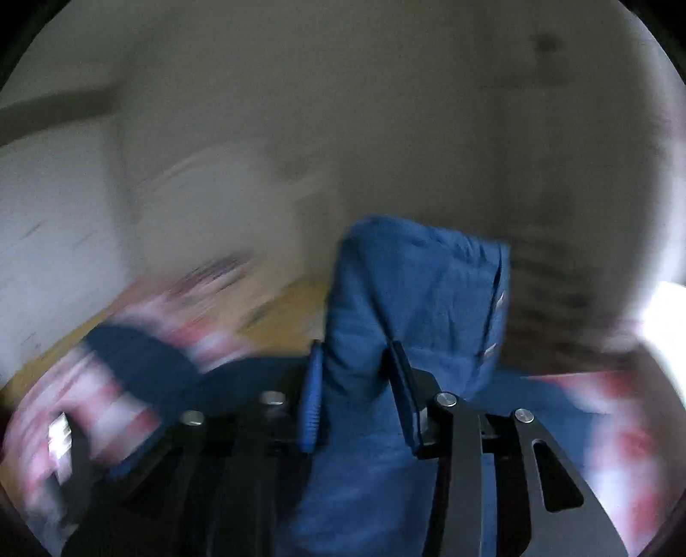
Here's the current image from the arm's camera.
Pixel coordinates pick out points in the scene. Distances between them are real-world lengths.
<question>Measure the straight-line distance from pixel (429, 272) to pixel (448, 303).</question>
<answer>0.020 metres</answer>
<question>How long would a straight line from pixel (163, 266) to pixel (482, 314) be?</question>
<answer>1.720 metres</answer>
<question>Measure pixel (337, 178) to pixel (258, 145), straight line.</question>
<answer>0.374 metres</answer>
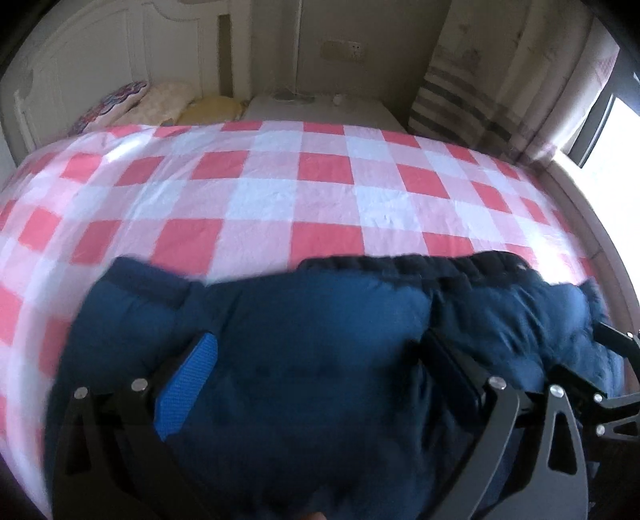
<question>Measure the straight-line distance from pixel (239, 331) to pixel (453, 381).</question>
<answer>0.093 metres</answer>
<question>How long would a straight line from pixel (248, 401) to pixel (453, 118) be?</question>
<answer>0.831 metres</answer>
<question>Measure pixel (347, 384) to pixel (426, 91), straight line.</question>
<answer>0.838 metres</answer>
